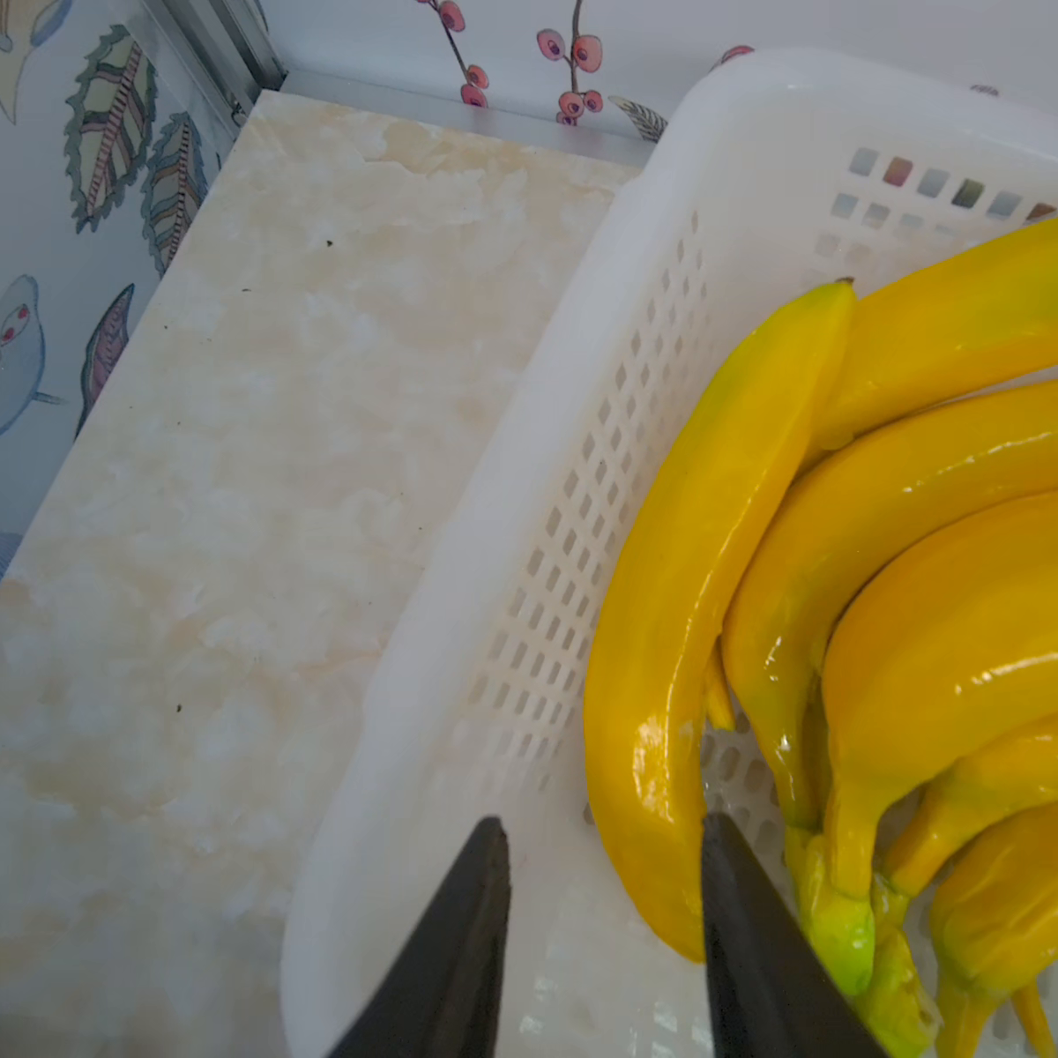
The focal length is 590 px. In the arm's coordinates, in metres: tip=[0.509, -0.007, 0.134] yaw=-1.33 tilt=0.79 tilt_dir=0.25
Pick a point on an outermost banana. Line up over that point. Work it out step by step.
Outermost banana: at (693, 596)
Going straight down, the gripper lands at: (611, 794)
Gap right in the image ≈ 0.023 m
Gap up in the image ≈ 0.049 m
Image right, in the arm's axes = (cos(yaw), sin(yaw)) = (cos(-1.33), sin(-1.33)) = (0.238, -0.971)
Image up, in the arm's axes = (-sin(yaw), cos(yaw)) = (0.971, 0.238)
Move = gap right × image right + gap up × image up = 0.023 × (0.238, -0.971) + 0.049 × (0.971, 0.238) = (0.053, -0.011) m
New position = tip + move = (0.509, -0.007) + (0.053, -0.011) = (0.562, -0.018) m
Length of the move = √(0.053² + (-0.011)²) = 0.054 m
Lined up to begin with (within 0.02 m)? 0.054 ≥ 0.02, so no
